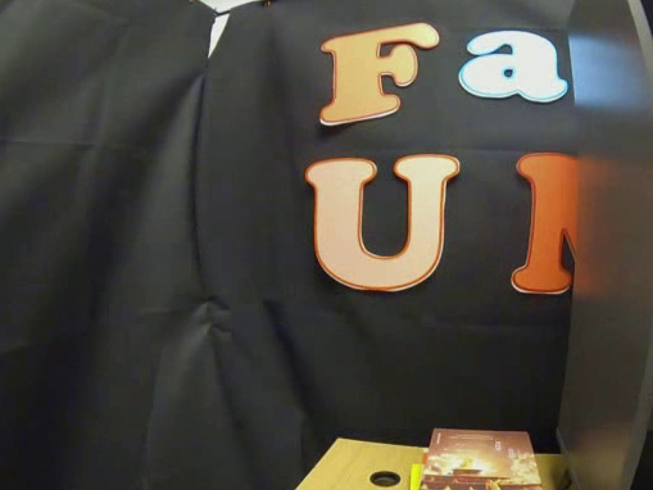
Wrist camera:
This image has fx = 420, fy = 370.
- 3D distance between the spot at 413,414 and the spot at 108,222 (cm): 75.5
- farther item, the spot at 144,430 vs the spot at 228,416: spot at 228,416
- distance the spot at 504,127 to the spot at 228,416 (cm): 90.9
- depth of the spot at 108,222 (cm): 72.0
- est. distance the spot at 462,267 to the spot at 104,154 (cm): 76.0
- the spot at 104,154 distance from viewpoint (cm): 71.9
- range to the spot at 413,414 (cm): 75.9
